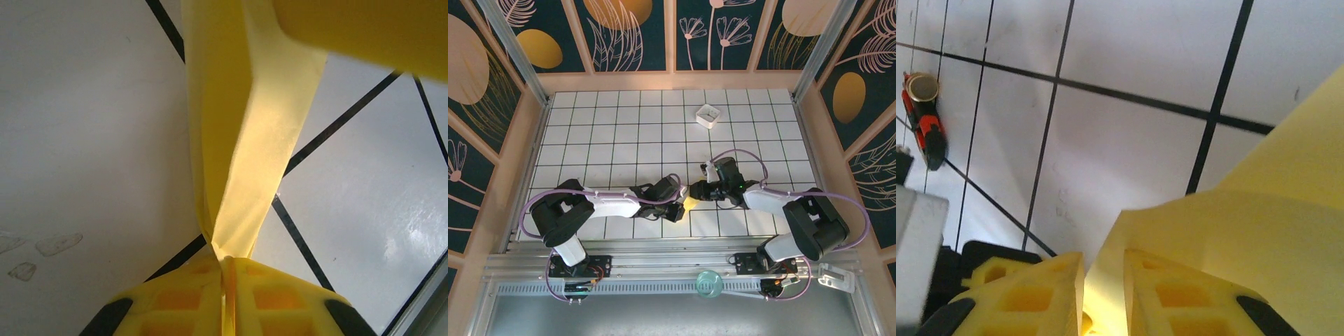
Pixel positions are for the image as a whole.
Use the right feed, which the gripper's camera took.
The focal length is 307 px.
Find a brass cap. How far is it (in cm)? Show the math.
Location: (923, 87)
Endpoints: (922, 73), (922, 101)
Size in the image = 101 - 73 = 28 px
Physical size ≈ 2.8 cm
Distance from the camera = focal length · physical size / size in the image = 307 · 2.8 / 28 = 30.7 cm
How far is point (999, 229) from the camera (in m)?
0.228
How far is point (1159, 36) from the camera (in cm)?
13.3
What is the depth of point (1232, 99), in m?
0.112
